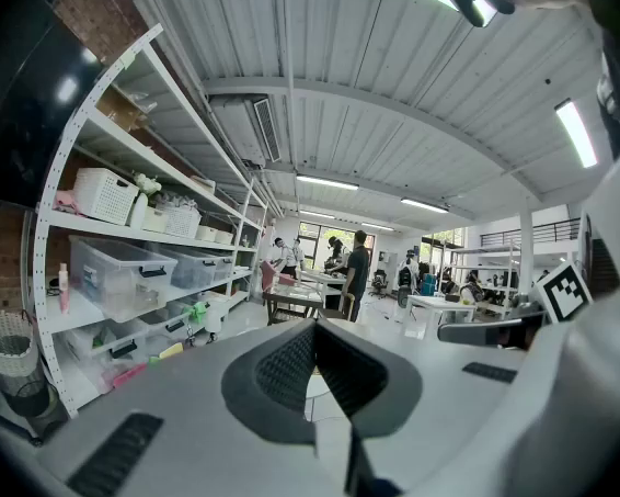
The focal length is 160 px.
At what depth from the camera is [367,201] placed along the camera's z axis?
168.77 inches

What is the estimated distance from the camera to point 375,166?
2.68m

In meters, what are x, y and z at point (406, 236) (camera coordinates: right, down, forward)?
(3.433, -0.400, 5.359)

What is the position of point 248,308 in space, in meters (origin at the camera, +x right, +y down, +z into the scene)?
(-1.031, 1.018, 2.604)

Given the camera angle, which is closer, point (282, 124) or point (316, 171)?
point (282, 124)

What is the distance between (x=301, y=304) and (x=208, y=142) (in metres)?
1.68

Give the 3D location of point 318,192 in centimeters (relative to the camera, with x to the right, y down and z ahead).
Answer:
(22.7, -153.3, 436.4)

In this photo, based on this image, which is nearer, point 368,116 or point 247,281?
point 368,116

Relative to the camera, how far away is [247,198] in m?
2.10

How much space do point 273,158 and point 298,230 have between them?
323.2 centimetres

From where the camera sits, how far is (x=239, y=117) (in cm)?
157.0

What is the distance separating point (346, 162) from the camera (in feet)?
9.13

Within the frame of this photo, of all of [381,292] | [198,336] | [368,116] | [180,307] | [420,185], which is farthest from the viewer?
[381,292]

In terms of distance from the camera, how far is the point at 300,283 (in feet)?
9.89

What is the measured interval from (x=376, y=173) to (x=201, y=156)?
292.3 centimetres

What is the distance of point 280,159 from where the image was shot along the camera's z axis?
3.05m

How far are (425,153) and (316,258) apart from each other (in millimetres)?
4241

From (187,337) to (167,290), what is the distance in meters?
0.61

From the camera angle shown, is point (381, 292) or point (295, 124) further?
point (381, 292)

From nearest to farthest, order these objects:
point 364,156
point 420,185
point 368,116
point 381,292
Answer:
point 368,116 → point 364,156 → point 420,185 → point 381,292

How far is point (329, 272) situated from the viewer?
9.810 ft

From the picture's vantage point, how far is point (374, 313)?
11.925 ft

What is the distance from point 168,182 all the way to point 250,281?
2282 mm
